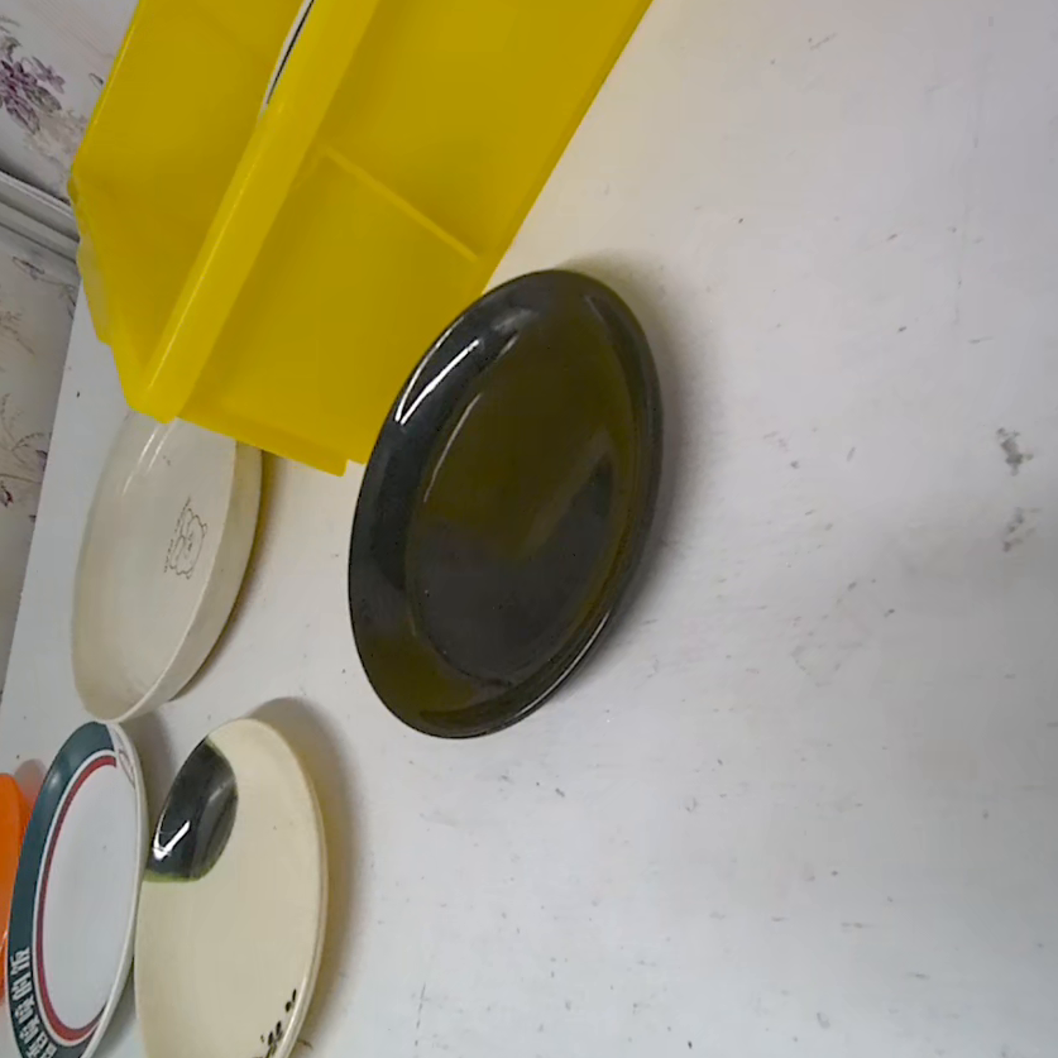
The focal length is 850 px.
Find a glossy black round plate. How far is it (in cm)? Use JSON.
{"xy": [512, 472], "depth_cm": 29.9}
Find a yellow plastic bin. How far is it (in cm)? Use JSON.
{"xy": [293, 229], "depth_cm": 28.6}
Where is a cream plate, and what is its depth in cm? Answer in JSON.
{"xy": [167, 540], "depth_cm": 50.6}
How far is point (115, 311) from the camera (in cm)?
33.4
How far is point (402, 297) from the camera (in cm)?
32.4
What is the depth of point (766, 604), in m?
0.224
